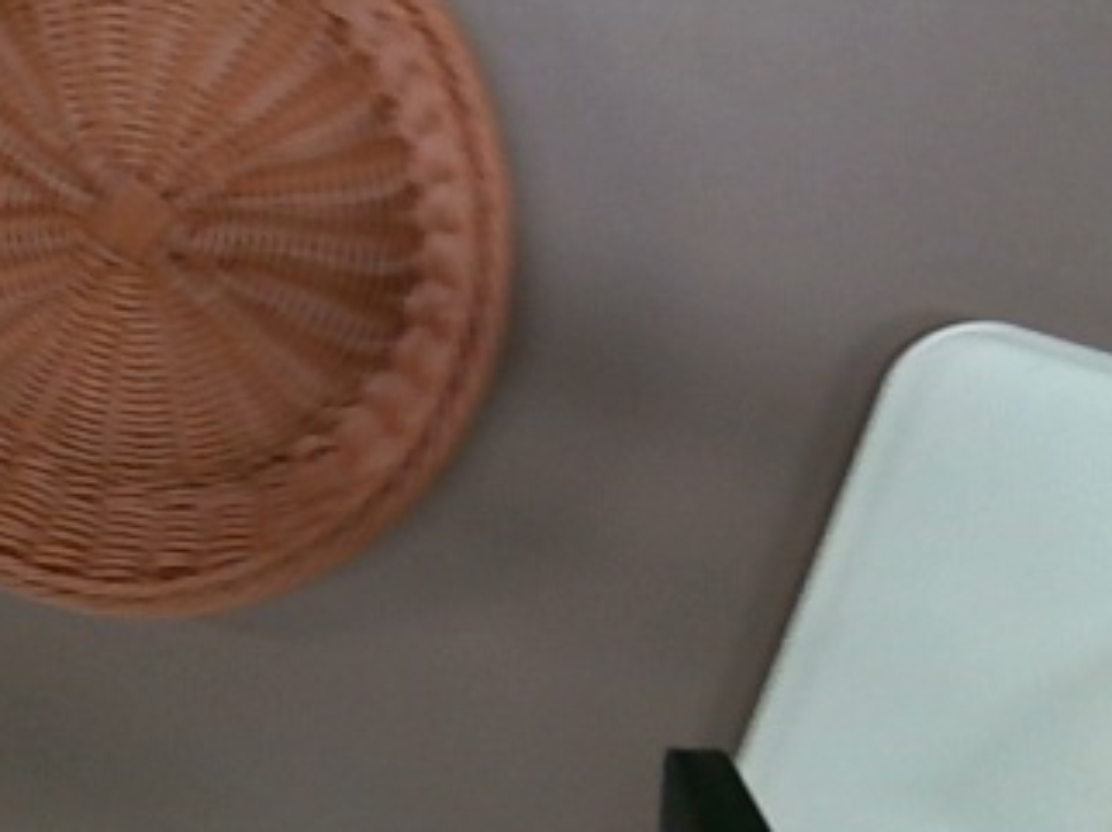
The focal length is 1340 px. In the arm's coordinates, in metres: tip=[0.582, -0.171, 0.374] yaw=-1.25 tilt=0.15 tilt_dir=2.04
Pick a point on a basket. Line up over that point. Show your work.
Basket: at (132, 215)
Where the gripper would land: (474, 317)
Gap right in the image ≈ -0.137 m
Gap up in the image ≈ 0.031 m
Image right, in the arm's axes = (cos(yaw), sin(yaw)) = (cos(-1.25), sin(-1.25)) = (0.315, -0.949)
Image up, in the arm's axes = (-sin(yaw), cos(yaw)) = (0.949, 0.315)
Move = gap right × image right + gap up × image up = -0.137 × (0.315, -0.949) + 0.031 × (0.949, 0.315) = (-0.014, 0.140) m
New position = tip + move = (0.582, -0.171) + (-0.014, 0.140) = (0.568, -0.031) m
Distance to move = √((-0.014)² + 0.140²) = 0.141 m
Lined up before moving (within 0.02 m)? 0.141 ≥ 0.02, so no
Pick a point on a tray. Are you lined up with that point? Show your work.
Tray: at (989, 595)
Where the gripper would land: (474, 317)
Gap right in the image ≈ 0.197 m
Gap up in the image ≈ -0.118 m
Image right, in the arm's axes = (cos(yaw), sin(yaw)) = (cos(-1.25), sin(-1.25)) = (0.315, -0.949)
Image up, in the arm's axes = (-sin(yaw), cos(yaw)) = (0.949, 0.315)
Move = gap right × image right + gap up × image up = 0.197 × (0.315, -0.949) + (-0.118) × (0.949, 0.315) = (-0.050, -0.224) m
New position = tip + move = (0.582, -0.171) + (-0.050, -0.224) = (0.532, -0.395) m
Distance to move = √((-0.050)² + (-0.224)²) = 0.230 m
Lined up (within 0.02 m)? 0.230 ≥ 0.02, so no
